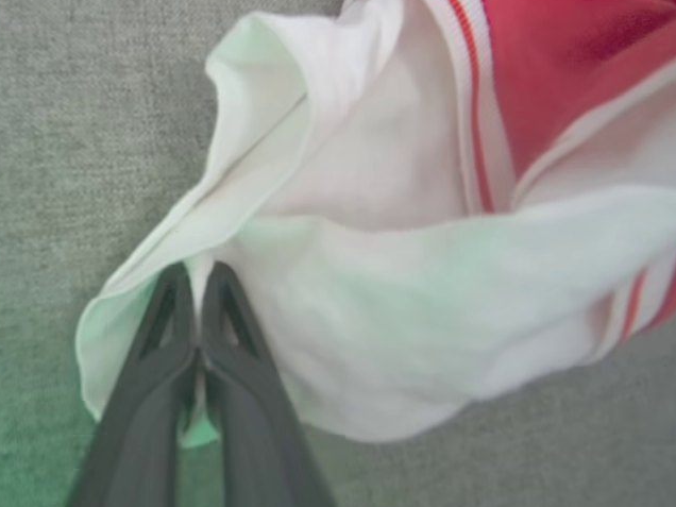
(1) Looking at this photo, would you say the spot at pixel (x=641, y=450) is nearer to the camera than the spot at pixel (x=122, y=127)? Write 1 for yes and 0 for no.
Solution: 0
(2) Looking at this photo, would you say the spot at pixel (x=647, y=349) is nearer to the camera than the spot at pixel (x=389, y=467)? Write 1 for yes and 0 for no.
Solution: 0
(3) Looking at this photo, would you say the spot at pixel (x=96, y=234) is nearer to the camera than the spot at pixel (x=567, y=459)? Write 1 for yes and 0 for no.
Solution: 1
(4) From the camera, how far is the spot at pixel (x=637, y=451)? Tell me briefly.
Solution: Roughly 15.4 centimetres from the viewpoint.
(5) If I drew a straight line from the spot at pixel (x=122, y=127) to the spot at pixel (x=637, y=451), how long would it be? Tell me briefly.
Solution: It's about 14.8 centimetres.
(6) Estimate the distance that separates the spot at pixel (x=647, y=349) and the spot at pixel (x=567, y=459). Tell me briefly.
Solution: About 3.9 centimetres, straight-line.
